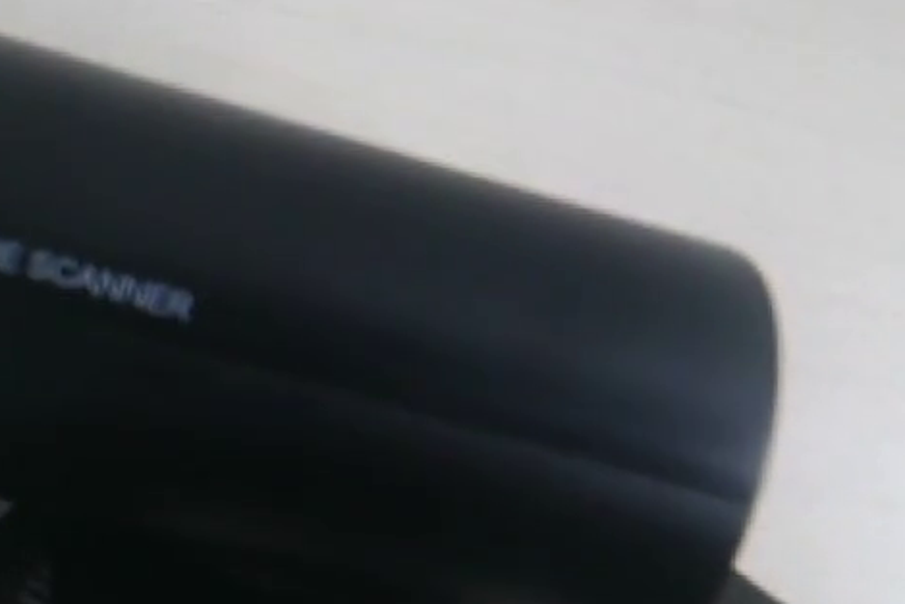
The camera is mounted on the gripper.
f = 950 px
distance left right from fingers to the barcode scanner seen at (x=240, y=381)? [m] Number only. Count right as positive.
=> -0.008
